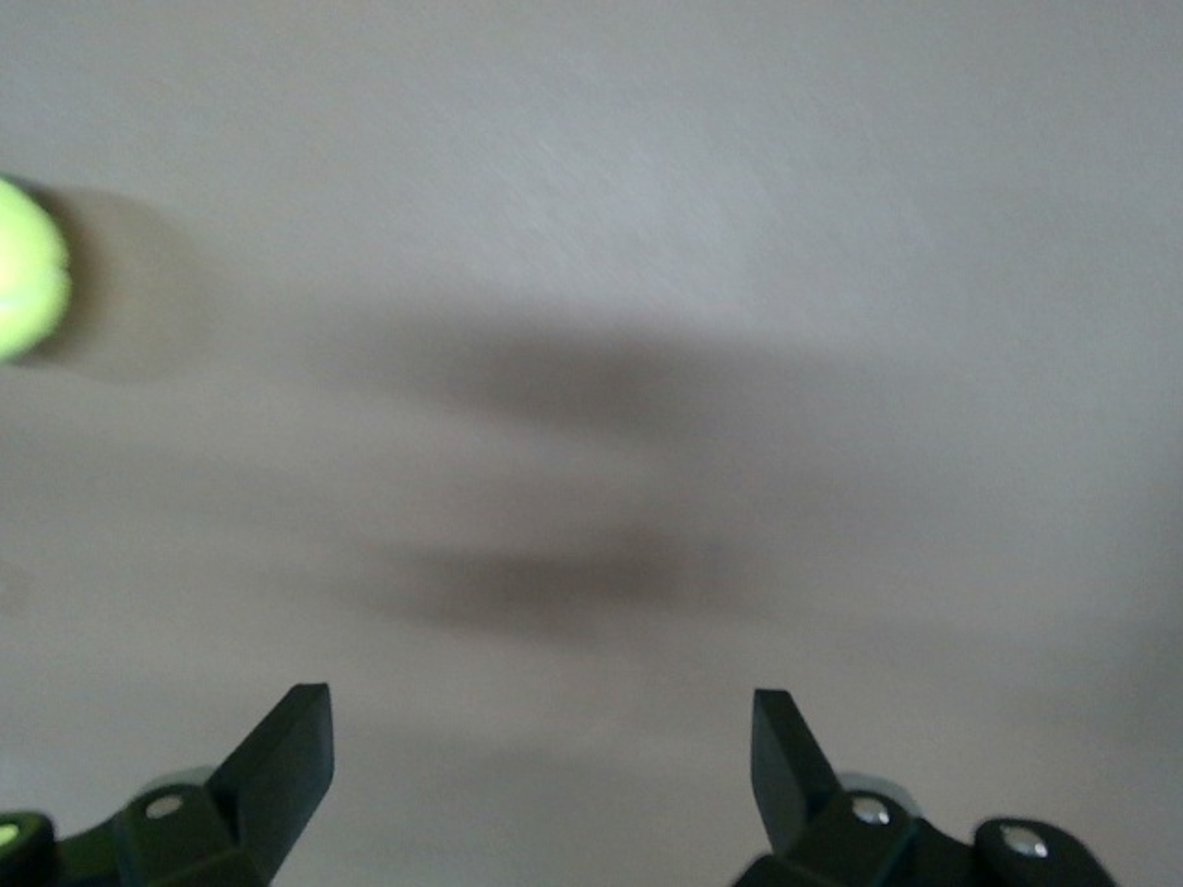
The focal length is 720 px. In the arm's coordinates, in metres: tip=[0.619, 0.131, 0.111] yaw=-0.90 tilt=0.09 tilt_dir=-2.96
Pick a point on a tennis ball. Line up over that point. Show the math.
Tennis ball: pixel (24, 267)
Where the gripper would land: (576, 546)
Error right in the image ≈ -0.182 m
Error up in the image ≈ 0.106 m
Image right, in the arm's axes = (cos(yaw), sin(yaw)) = (cos(-0.90), sin(-0.90)) = (0.622, -0.783)
Image up, in the arm's axes = (-sin(yaw), cos(yaw)) = (0.783, 0.622)
Move = error right · image right + error up · image up = -0.182 · (0.622, -0.783) + 0.106 · (0.783, 0.622) = (-0.030, 0.208) m
Target = tip + move = (0.619, 0.131) + (-0.030, 0.208) = (0.589, 0.339) m
Distance to move = √((-0.030)² + 0.208²) = 0.210 m
Lined up before moving (within 0.02 m)? 0.210 ≥ 0.02, so no
